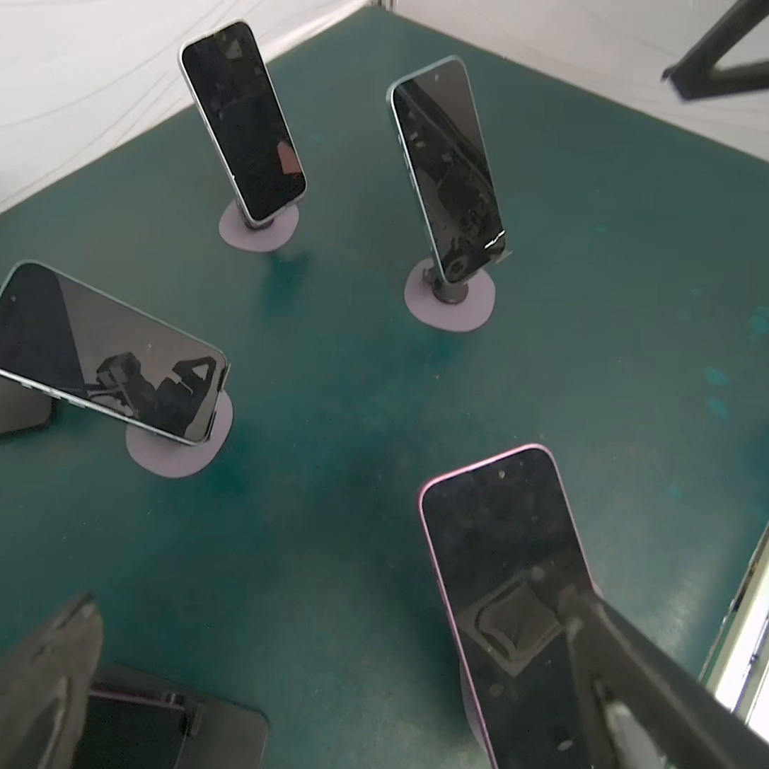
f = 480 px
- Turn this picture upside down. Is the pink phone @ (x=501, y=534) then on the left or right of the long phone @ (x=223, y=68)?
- Left
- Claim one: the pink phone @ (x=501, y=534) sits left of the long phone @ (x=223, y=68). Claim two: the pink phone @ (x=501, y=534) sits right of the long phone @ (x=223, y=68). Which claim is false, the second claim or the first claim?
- The first claim
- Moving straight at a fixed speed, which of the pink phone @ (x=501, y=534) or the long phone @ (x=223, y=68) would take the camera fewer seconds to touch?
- The pink phone
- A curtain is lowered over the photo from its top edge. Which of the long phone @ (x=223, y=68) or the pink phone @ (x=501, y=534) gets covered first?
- The long phone
